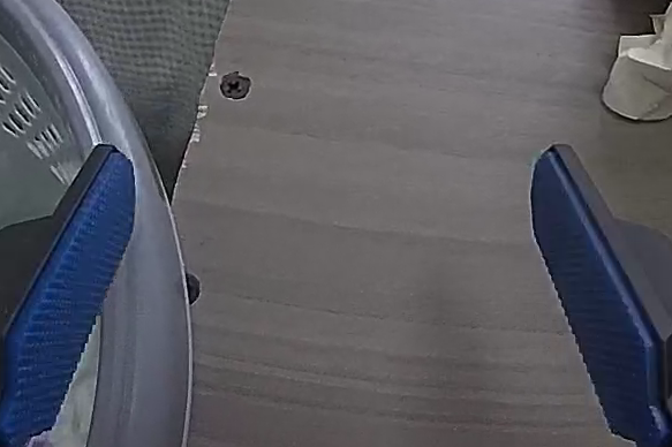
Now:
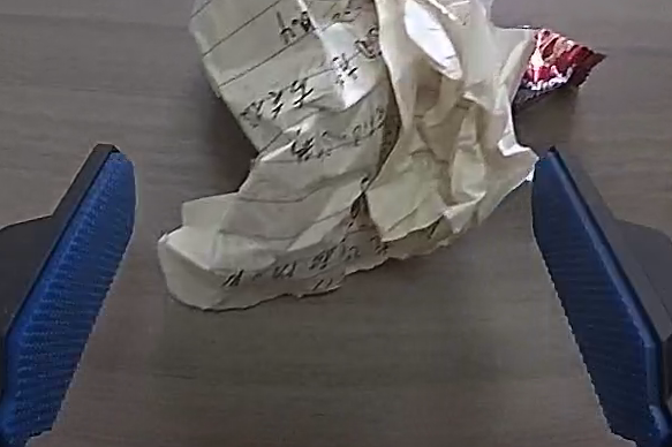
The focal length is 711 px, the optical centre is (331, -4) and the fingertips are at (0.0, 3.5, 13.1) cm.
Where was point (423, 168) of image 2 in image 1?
out of view
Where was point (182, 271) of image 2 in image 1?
[635, 79]
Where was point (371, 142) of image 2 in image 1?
out of view
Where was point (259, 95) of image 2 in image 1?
out of view
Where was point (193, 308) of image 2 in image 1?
[625, 119]
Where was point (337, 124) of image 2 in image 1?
out of view
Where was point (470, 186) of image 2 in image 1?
out of view
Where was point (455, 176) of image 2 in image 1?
out of view
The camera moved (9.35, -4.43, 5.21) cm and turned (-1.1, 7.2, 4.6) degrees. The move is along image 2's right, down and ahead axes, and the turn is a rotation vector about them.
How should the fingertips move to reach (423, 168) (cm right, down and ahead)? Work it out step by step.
In image 1: out of view, so can't triangulate
Estimated depth: about 13.6 cm
Right of the camera = (x - centre x) * depth / focal length = (423 - 331) * 13.6 / 711 = 1.8 cm
Down from the camera = (y - centre y) * depth / focal length = (168 - (-4)) * 13.6 / 711 = 3.3 cm
Offset = (right, down, depth) - fingertips = (1.8, 3.3, 13.6) - (0.0, 3.5, 13.1) = (1.8, -0.2, 0.5) cm
Between the fingers? maybe
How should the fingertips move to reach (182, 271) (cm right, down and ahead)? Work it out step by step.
In image 1: (635, 79)
Lens distortion: too large to triangulate
Estimated depth: about 14.1 cm
Right of the camera: about -3.2 cm
Down from the camera: about 5.9 cm
Offset = (right, down, depth) - fingertips = (-3.2, 5.9, 14.1) - (0.0, 3.5, 13.1) = (-3.2, 2.4, 1.0) cm
Between the fingers? no
